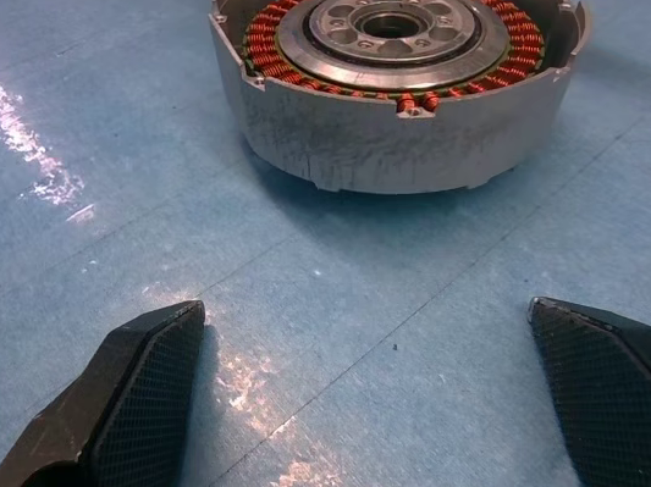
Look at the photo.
Which one is more distant from the lens: the spot at x=230, y=477 or the spot at x=185, y=149?
spot at x=185, y=149

i need the depth for the spot at x=186, y=82
(in centimeters)
17.0

Of the two, the spot at x=7, y=411 and the spot at x=621, y=479, which is closest to the camera?
spot at x=621, y=479

